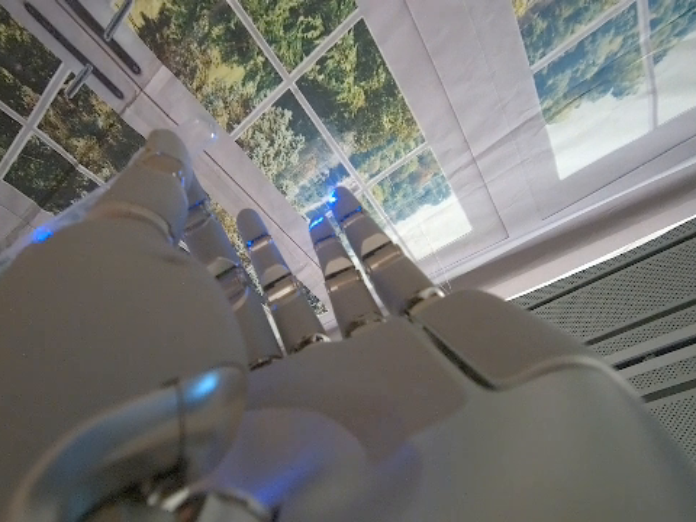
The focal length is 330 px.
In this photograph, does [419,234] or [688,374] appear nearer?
[419,234]

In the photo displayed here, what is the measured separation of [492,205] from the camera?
2.006 feet

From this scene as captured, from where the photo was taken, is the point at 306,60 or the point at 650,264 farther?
the point at 650,264

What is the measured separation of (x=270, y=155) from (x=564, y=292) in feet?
4.12

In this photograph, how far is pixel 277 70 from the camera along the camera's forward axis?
1.415 feet

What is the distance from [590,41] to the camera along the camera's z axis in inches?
18.62

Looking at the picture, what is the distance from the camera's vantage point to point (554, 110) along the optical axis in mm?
522

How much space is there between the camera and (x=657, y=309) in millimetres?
1193

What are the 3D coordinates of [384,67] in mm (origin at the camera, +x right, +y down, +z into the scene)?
(46, -238, 451)

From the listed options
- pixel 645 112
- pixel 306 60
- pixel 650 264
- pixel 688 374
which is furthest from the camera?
pixel 650 264

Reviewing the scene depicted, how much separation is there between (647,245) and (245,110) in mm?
1428

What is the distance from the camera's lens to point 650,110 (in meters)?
0.54

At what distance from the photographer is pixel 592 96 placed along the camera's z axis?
1.699ft

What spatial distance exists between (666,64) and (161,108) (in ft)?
2.27

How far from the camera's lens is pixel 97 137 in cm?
43.9

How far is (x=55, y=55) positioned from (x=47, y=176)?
179 millimetres

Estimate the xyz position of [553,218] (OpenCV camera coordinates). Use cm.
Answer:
(36.4, -7.0, 64.5)

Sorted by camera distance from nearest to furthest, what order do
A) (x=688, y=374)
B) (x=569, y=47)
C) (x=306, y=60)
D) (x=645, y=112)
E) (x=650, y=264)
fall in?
1. (x=306, y=60)
2. (x=569, y=47)
3. (x=645, y=112)
4. (x=688, y=374)
5. (x=650, y=264)

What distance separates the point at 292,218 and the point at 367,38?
27.2cm

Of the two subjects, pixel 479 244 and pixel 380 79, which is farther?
pixel 479 244

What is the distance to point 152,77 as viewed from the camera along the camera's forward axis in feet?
1.33

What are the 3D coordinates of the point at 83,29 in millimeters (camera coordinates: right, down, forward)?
(-326, -262, 363)

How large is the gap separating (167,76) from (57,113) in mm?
173
